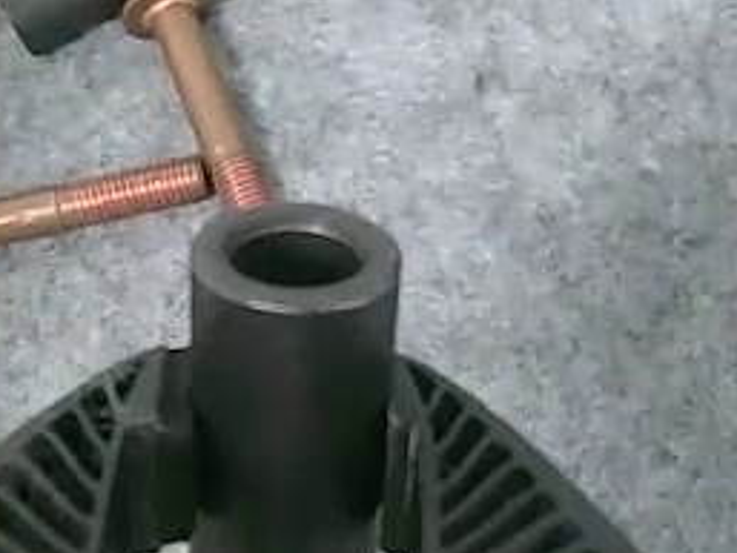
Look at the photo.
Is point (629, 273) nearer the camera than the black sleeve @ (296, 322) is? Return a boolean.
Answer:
false
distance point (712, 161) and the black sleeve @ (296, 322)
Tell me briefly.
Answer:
Around 0.158 meters.
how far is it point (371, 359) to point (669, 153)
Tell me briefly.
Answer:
0.149 meters or so.
